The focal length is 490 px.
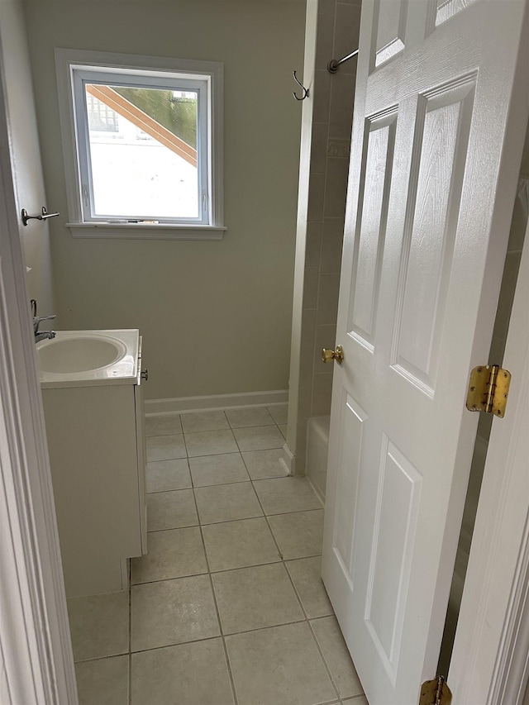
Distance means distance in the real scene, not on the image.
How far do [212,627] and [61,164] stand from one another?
8.07 feet

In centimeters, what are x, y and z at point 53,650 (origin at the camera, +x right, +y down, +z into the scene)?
(-34, 49, 79)

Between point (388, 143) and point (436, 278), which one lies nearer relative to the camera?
point (436, 278)

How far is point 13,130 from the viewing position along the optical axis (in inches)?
80.2

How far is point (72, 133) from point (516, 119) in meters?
2.56

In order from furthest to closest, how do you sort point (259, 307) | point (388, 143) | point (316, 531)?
1. point (259, 307)
2. point (316, 531)
3. point (388, 143)

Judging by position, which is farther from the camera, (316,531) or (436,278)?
(316,531)

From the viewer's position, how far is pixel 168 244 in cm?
300

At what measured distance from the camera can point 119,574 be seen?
5.95 ft

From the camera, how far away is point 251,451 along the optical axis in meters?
2.85

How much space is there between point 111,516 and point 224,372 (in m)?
1.68

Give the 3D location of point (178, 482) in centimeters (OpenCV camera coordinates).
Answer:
(-44, 67, 252)

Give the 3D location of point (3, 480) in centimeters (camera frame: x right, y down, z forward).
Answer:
(-35, 17, 66)

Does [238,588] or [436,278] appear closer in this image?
[436,278]

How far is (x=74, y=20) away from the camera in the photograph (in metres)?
2.54

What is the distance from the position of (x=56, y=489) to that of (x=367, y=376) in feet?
3.70

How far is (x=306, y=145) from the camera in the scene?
2248mm

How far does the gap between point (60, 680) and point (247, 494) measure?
1.63 meters

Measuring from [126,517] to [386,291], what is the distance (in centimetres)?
123

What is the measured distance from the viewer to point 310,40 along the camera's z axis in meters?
2.14

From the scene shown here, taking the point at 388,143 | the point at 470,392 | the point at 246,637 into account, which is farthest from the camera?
the point at 246,637

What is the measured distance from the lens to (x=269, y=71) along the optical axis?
112 inches

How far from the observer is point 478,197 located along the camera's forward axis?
851 mm
